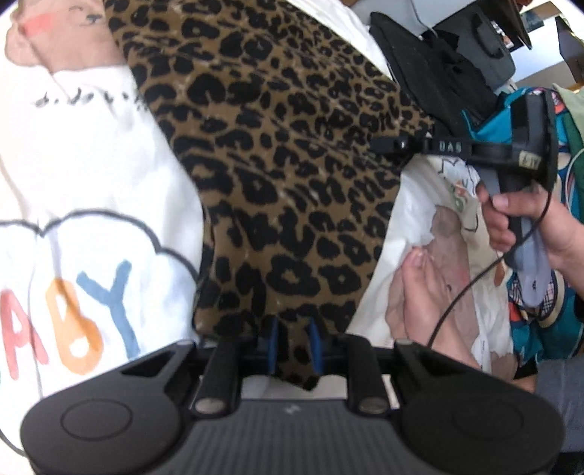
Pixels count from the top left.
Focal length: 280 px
Find the distance between the spot at (312, 263) and the camera. Answer in mm. No need to be exact. Answer in a sentence. Answer: The distance from the camera to the spot at (312, 263) is 163 millimeters.
Of the two, the spot at (70, 269) and the spot at (457, 374), which one is farther back? Answer in a sentence. Answer: Of the spot at (70, 269) and the spot at (457, 374), the more remote from the camera is the spot at (70, 269).
What is the depth value of the spot at (433, 197) in mm? No need to be exact. Answer in a sentence. Answer: The picture puts the spot at (433, 197) at a depth of 295 millimeters.
Please tell me the depth of the spot at (502, 240) as seen from the camera. Answer in mm. No need to be exact. Answer in a sentence. Answer: The spot at (502, 240) lies at roughly 187 millimeters from the camera.
Between the spot at (502, 240) and the spot at (312, 263), how far is it in mm? No need to be exact. Answer in a sentence. Answer: The spot at (312, 263) and the spot at (502, 240) sit about 170 millimeters from each other.
depth check: the spot at (61, 230) beyond the spot at (325, 133)? (Y/N) Answer: N
Please compute the straight-line distance between the spot at (433, 197) and the spot at (70, 269). Answer in mm. No need to be exact. Answer in a sentence. Answer: The direct distance between the spot at (433, 197) and the spot at (70, 269) works out to 341 millimeters.
